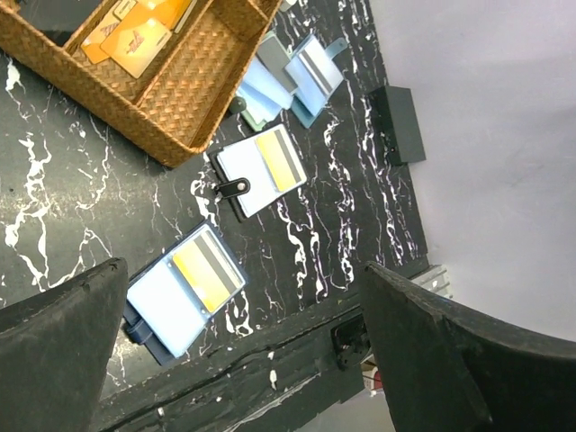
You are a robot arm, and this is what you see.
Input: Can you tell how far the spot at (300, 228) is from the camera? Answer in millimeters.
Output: Approx. 616 mm
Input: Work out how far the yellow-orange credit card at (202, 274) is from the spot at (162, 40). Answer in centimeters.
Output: Approx. 30.0 cm
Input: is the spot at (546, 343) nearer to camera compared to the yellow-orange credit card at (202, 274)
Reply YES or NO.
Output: YES
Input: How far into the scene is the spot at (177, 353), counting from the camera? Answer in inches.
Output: Approx. 16.7 in
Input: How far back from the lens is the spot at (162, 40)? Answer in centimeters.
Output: Approx. 48.1 cm
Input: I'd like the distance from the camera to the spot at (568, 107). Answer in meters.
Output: Approx. 0.699 m
